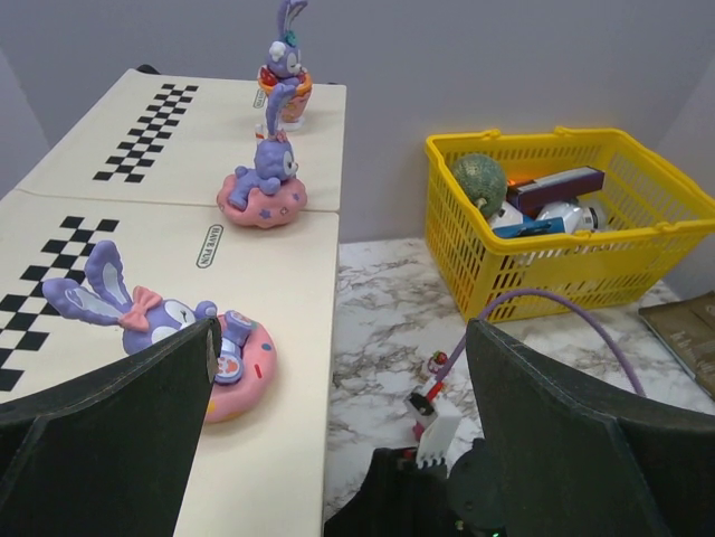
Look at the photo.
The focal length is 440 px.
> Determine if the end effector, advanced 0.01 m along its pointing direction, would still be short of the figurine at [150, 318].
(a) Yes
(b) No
(a)
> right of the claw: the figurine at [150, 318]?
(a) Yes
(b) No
(b)
